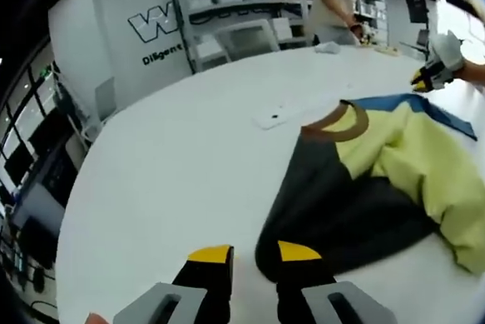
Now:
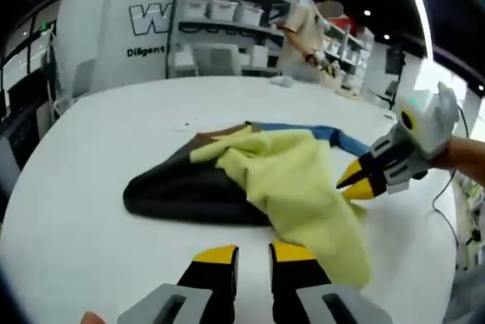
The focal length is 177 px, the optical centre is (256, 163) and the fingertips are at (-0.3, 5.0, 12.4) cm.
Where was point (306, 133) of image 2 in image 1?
[407, 107]
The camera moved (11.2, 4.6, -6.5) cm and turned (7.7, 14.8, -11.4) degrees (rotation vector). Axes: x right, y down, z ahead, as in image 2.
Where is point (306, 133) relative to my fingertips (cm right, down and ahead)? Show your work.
Same point in image 1: (407, 107)
Lens distortion: too large to triangulate
Depth ≈ 34.2 cm
Right of the camera ≈ 10.1 cm
Down from the camera ≈ -6.0 cm
Offset = (right, down, depth) - fingertips = (10.1, -6.0, 34.2) - (-0.3, 5.0, 12.4) = (10.4, -11.0, 21.8) cm
Between the fingers? no
